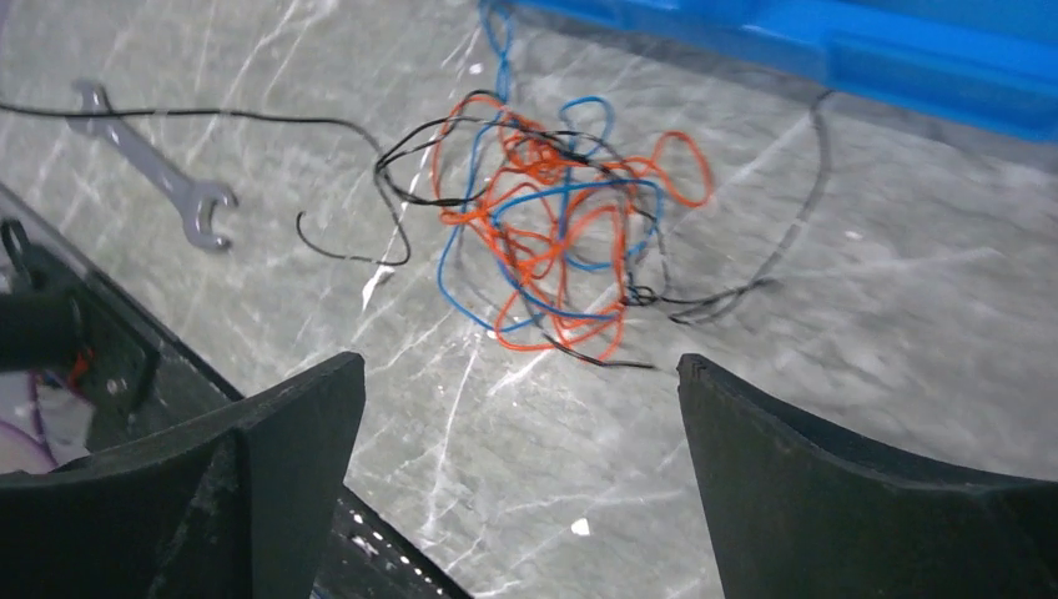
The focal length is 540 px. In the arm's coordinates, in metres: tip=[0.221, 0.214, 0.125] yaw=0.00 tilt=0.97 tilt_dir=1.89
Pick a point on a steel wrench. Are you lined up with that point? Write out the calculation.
Steel wrench: at (192, 194)
Spot straight below the gripper: (634, 343)
Offset right in the image: about -0.313 m
Offset up in the image: about 0.099 m
Image right, in the arm's axes = (cos(yaw), sin(yaw)) = (cos(0.00), sin(0.00)) = (1.000, 0.000)
Image up, in the arm's axes = (-sin(yaw), cos(yaw)) = (0.000, 1.000)
Move = offset right * image right + offset up * image up = -0.313 * (1.000, 0.000) + 0.099 * (0.000, 1.000) = (-0.313, 0.099) m
Target = tip + move = (0.221, 0.214) + (-0.313, 0.099) = (-0.092, 0.313) m
Distance to move = sqrt((-0.313)^2 + 0.099^2) = 0.328 m
Lined up (within 0.02 m)? 0.328 >= 0.02, so no
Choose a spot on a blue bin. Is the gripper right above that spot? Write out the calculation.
Blue bin: at (953, 59)
Spot straight below the gripper: (634, 343)
Offset right in the image: about 0.114 m
Offset up in the image: about 0.089 m
Image right, in the arm's axes = (cos(yaw), sin(yaw)) = (cos(0.00), sin(0.00)) = (1.000, 0.000)
Image up, in the arm's axes = (-sin(yaw), cos(yaw)) = (0.000, 1.000)
Move = offset right * image right + offset up * image up = 0.114 * (1.000, 0.000) + 0.089 * (0.000, 1.000) = (0.114, 0.089) m
Target = tip + move = (0.221, 0.214) + (0.114, 0.089) = (0.335, 0.303) m
Distance to move = sqrt(0.114^2 + 0.089^2) = 0.145 m
Lined up (within 0.02 m)? 0.145 >= 0.02, so no
